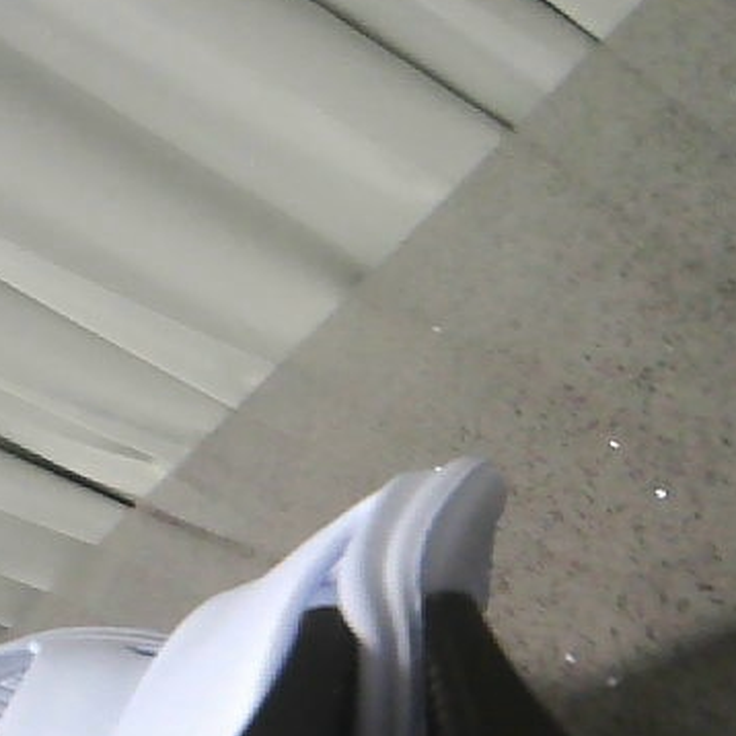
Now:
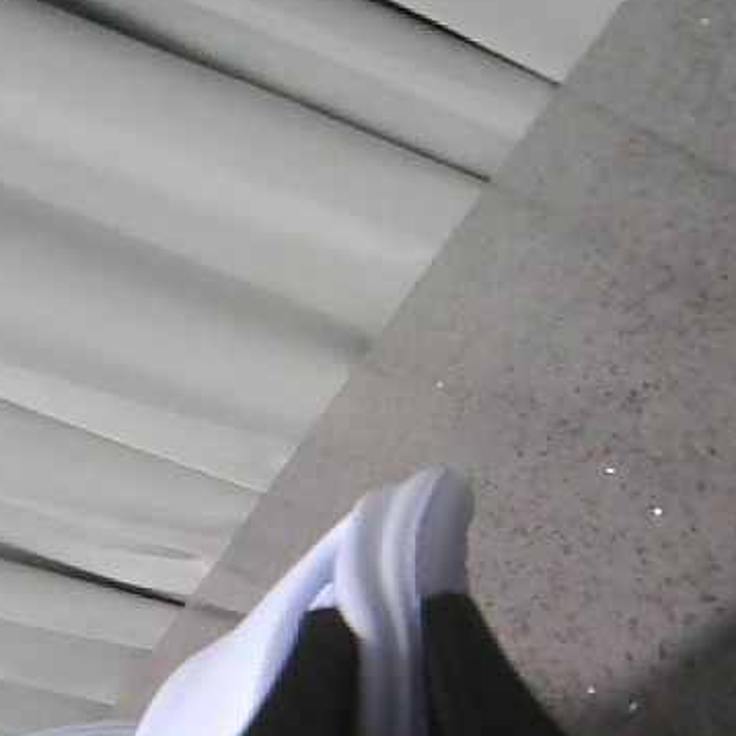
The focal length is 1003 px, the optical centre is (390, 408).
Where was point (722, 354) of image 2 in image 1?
out of view
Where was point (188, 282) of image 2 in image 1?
[184, 186]
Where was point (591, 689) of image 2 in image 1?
[568, 657]
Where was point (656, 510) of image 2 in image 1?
[660, 492]
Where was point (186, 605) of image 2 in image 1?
[135, 506]
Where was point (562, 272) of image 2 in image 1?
[582, 234]
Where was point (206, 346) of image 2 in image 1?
[195, 254]
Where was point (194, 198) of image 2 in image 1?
[203, 100]
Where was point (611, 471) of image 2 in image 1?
[615, 445]
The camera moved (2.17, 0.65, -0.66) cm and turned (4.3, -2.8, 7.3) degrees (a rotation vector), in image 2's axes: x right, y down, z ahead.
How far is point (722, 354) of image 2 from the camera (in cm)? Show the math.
Same point in image 1: out of view, so can't triangulate
Depth: about 32.8 cm
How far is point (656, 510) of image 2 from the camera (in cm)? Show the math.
Same point in image 1: (660, 492)
Lens distortion: small
With the camera's turn undone = (660, 492) rotated by (-4.3, 2.8, -7.3) degrees = (729, 531)
Disparity in x = 729 - 656 = 73 px
Pixels from centre = 729 - 390 = 339 px
Depth = (focal length * move right - pixels from centre * move ahead) / disparity = (1003 * 2.17 - 339 * (-0.66)) / 73 = (2176.51 - (-223.74)) / 73 = 2400.25 / 73 = 32.9 cm
